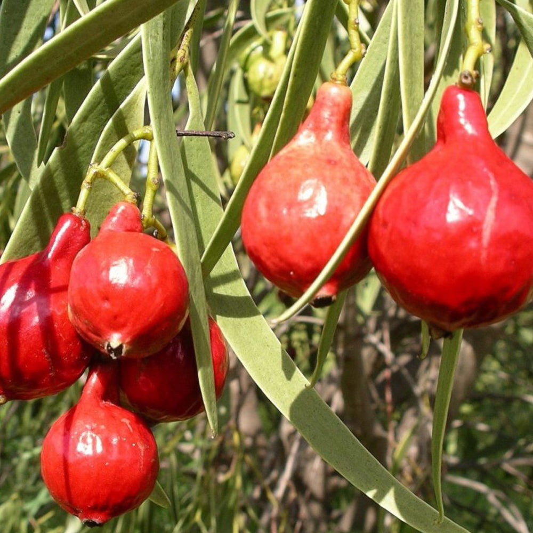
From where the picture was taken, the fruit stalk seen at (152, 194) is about 197 mm away.
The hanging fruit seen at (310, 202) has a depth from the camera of 164 mm.
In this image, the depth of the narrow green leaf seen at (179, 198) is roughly 183 mm.
